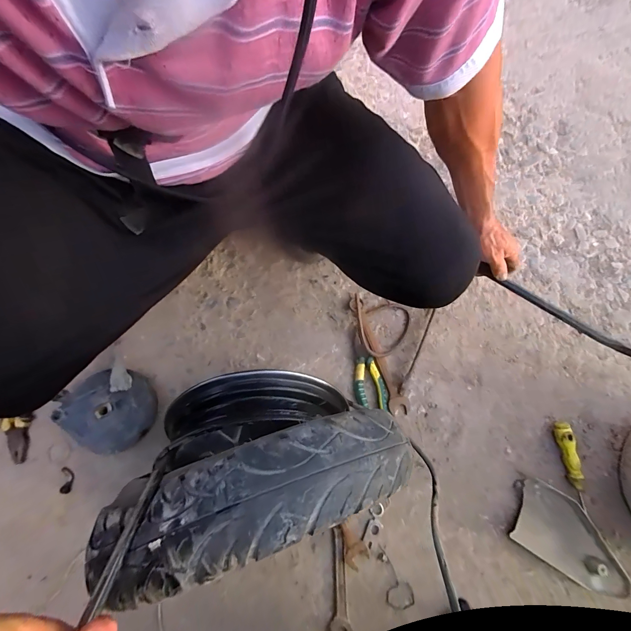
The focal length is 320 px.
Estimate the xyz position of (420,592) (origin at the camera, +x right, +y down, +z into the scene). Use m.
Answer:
(0.182, 0.480, 0.549)

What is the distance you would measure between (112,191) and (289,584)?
0.667 meters

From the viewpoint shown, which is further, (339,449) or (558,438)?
(558,438)

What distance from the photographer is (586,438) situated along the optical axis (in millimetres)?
610

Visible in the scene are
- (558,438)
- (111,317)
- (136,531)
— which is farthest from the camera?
(558,438)

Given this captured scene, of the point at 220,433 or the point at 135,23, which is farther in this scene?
the point at 220,433

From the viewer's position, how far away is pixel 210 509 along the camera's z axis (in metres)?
0.253

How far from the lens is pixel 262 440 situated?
0.289 m

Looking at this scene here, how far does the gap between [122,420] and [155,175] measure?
0.423m

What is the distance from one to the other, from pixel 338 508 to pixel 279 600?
1.426 ft

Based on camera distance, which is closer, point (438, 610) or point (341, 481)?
point (341, 481)

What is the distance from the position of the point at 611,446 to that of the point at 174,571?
76.7 cm

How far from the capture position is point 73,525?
57.4cm

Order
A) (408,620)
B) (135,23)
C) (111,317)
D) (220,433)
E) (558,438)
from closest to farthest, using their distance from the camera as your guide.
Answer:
1. (135,23)
2. (220,433)
3. (111,317)
4. (408,620)
5. (558,438)

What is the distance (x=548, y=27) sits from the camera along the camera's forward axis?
0.877m

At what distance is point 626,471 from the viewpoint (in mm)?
562

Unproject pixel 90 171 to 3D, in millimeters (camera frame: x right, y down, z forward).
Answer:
(-261, -167, 372)

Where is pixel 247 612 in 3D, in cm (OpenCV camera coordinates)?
(-11.4, 50.4, 54.2)

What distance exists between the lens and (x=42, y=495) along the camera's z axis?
0.590 meters

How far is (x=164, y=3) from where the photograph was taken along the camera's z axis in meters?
0.147

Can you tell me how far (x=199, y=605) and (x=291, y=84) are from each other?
0.715 m

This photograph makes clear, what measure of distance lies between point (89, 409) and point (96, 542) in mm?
334

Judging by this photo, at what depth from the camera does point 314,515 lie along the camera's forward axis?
25.9 cm
